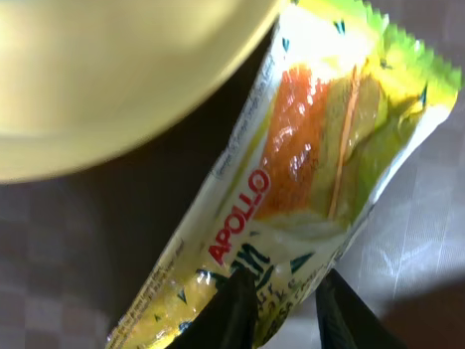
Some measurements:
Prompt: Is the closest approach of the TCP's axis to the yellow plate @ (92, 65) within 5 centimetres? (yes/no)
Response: No.

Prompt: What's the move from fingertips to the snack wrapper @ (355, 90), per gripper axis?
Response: Right by 2 centimetres / up by 5 centimetres / forward by 1 centimetre.

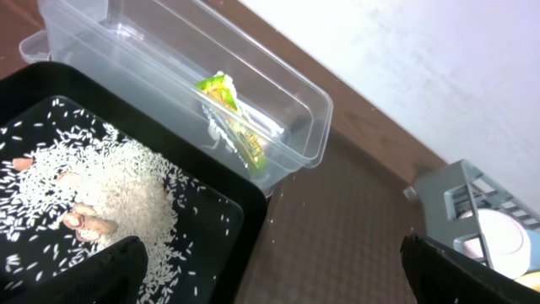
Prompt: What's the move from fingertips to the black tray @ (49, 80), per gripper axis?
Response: Left by 23 centimetres / up by 2 centimetres / forward by 21 centimetres.

